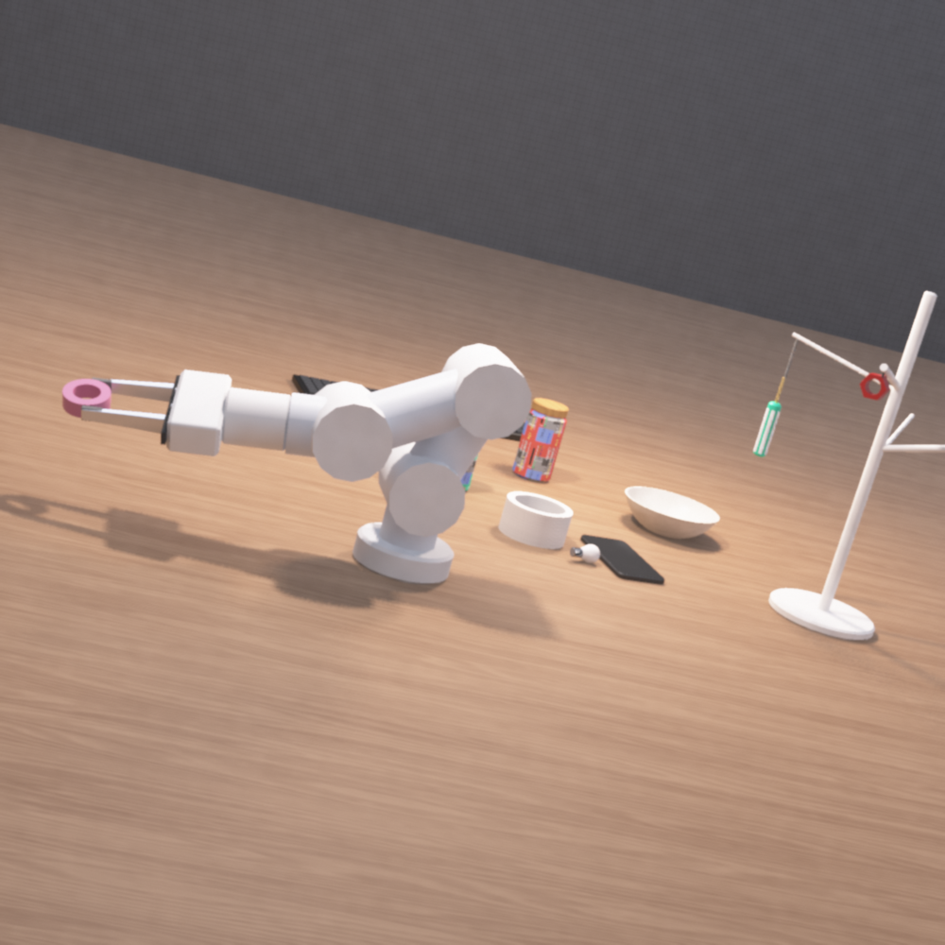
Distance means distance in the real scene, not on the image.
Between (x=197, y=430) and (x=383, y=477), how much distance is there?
0.839ft

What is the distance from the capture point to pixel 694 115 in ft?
17.608

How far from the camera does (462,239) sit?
17.787ft

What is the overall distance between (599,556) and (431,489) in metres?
0.411

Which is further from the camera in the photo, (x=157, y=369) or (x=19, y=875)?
(x=157, y=369)

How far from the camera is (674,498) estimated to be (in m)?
2.493

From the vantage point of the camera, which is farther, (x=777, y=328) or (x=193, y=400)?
(x=777, y=328)

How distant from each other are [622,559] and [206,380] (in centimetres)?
67.3

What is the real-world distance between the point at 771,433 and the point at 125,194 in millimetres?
2690

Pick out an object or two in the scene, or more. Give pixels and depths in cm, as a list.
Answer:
- nut (881, 381): 202.8 cm
- screwdriver (768, 425): 220.3 cm

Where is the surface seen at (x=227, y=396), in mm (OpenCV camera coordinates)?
(-284, -88, 1800)

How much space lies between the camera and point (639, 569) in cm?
216.9

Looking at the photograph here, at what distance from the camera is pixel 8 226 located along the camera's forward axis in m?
3.450

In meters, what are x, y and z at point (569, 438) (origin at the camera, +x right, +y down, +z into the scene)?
(0.180, -0.064, 2.886)

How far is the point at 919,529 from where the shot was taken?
2919 mm

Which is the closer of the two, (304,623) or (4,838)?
(4,838)

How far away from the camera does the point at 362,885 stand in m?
1.199

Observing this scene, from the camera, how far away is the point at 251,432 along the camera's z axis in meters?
1.797
